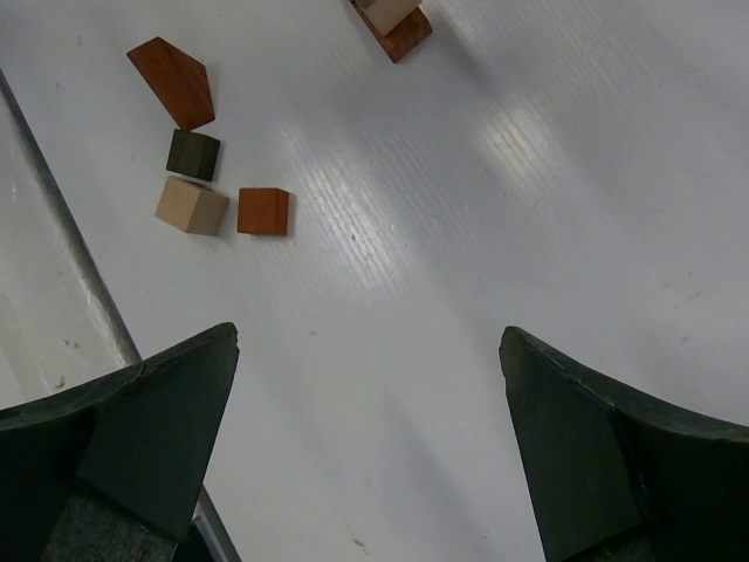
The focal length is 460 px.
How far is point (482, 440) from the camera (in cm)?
26.6
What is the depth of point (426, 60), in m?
0.28
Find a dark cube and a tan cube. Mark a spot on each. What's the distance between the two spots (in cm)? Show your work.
Dark cube: pixel (193, 152), depth ~ 31.5 cm
Tan cube: pixel (191, 207), depth ~ 29.6 cm
Offset in the image plane ~ 4.1 cm
Depth offset = 31.5 - 29.6 = 1.9 cm
Distance = sqrt(offset in the image plane**2 + depth offset**2) = sqrt(4.1**2 + 1.9**2) = 4.5 cm
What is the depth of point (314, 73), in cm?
30.0
